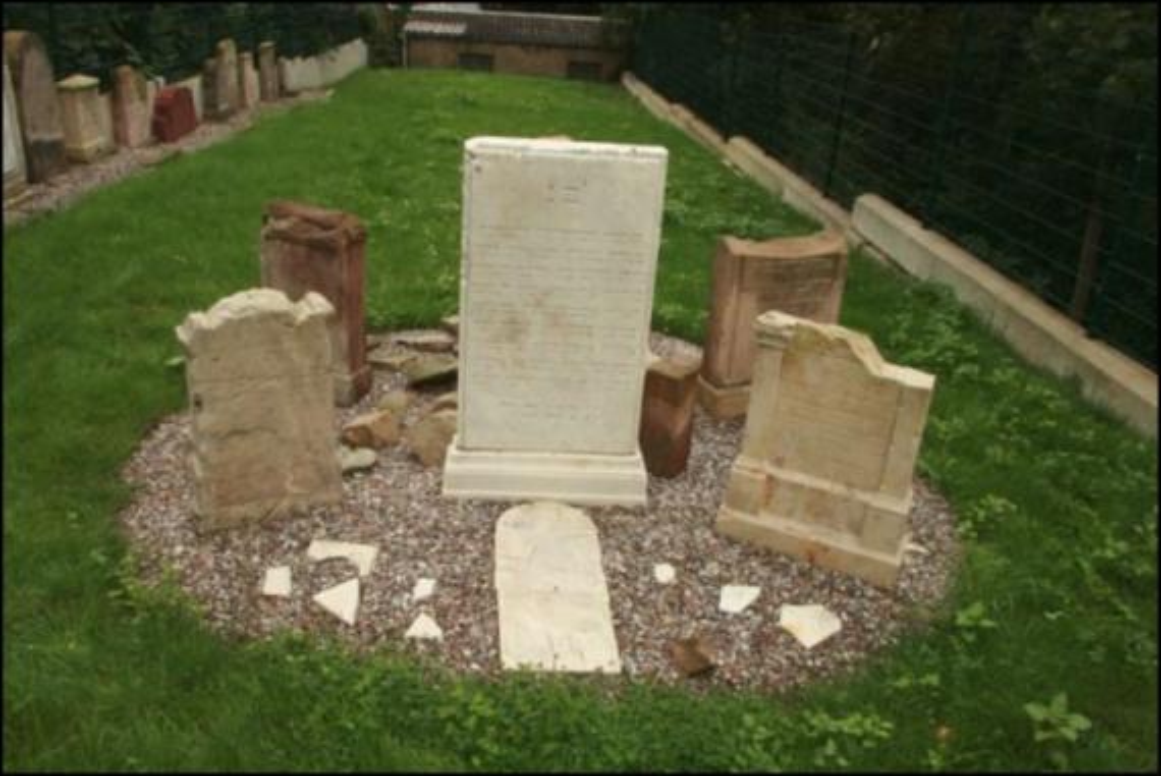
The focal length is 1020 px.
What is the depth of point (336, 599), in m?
4.082
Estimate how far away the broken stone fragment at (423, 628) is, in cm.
395.5
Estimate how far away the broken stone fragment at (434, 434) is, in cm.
515.6
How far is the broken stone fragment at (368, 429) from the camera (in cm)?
527.0
